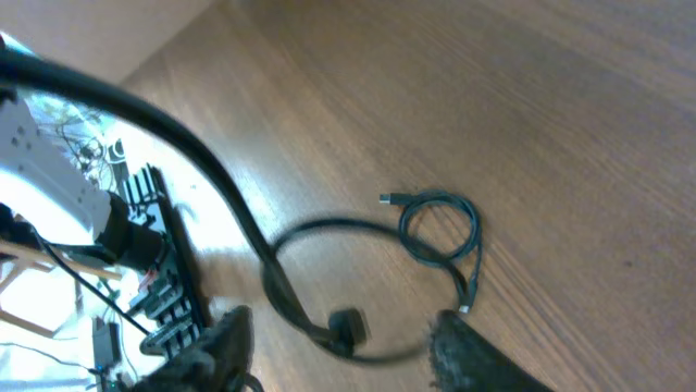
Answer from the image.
Find the distance between point (156, 194) and the camera. Roughly is fine.
approximately 589 millimetres
Estimate the camera's range to point (161, 350). Roughly is fine.
approximately 469 millimetres
From where this photo was taken, how far away is point (165, 20)? Roughly is fine.
approximately 817 millimetres
